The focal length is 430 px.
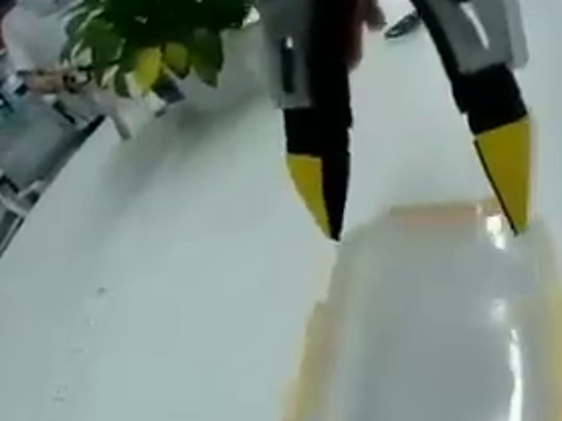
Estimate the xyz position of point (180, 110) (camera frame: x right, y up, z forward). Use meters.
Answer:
(-0.207, 0.203, 0.831)

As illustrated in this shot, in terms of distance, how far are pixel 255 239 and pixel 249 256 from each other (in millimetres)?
19

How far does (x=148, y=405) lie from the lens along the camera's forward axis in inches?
11.98

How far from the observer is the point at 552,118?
1.108ft

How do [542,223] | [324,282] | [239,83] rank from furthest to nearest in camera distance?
[239,83] > [324,282] > [542,223]

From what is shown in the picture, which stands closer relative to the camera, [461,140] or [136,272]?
[461,140]

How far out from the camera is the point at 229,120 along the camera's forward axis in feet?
2.124

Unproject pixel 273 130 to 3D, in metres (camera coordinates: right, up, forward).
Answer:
(-0.012, 0.102, 0.546)

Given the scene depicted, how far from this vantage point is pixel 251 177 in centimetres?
47.9

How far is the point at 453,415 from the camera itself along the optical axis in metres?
0.190

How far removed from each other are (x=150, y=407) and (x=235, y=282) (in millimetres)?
126

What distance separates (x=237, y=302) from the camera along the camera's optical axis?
1.109ft

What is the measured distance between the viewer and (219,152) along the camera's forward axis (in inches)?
22.62

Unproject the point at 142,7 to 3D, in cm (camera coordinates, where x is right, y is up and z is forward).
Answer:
(-21.0, 28.9, 53.4)

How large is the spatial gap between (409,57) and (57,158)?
86.94 inches

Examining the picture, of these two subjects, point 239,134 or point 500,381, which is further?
point 239,134

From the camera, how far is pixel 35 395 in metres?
0.402

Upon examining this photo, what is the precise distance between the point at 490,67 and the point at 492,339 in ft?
0.506

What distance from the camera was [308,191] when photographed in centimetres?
21.2

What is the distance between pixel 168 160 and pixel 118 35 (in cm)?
21.2

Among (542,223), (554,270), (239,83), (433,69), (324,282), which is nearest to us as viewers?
(554,270)

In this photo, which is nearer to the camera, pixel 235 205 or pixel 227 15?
pixel 235 205

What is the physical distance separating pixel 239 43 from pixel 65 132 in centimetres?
204.2
